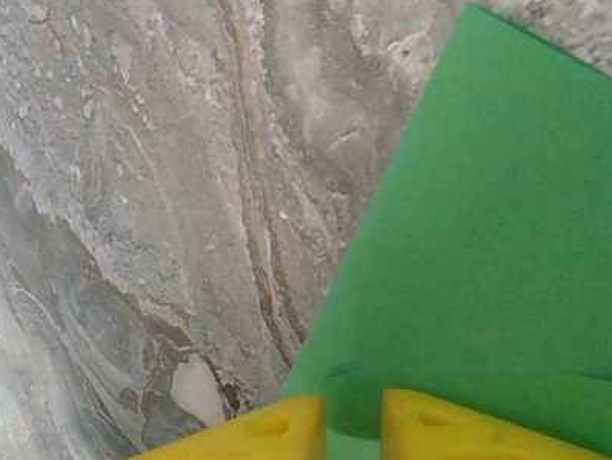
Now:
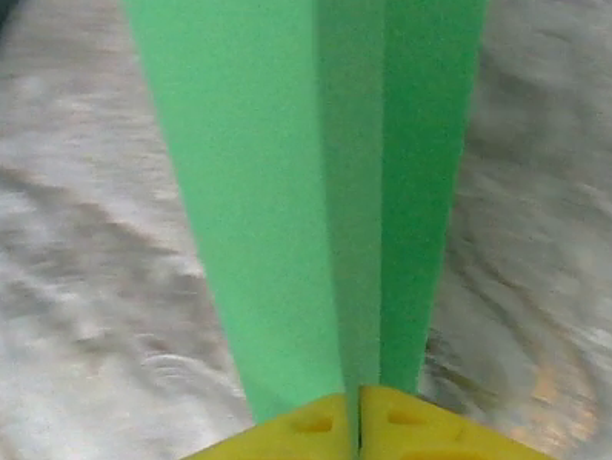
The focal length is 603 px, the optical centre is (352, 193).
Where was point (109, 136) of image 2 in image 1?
out of view
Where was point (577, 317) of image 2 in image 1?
hidden
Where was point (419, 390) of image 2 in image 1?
hidden
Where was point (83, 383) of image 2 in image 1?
out of view
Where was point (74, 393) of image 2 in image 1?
out of view
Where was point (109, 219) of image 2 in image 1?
out of view
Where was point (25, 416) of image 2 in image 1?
out of view
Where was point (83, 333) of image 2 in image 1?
out of view
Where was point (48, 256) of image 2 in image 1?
out of view
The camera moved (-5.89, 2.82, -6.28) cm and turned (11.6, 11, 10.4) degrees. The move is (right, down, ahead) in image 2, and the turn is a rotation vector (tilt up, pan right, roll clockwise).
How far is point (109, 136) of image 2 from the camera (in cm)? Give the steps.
In image 1: out of view, so can't triangulate
Estimated depth ≈ 21.9 cm
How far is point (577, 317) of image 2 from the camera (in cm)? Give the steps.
In image 1: hidden, so can't triangulate
Estimated depth ≈ 14.9 cm
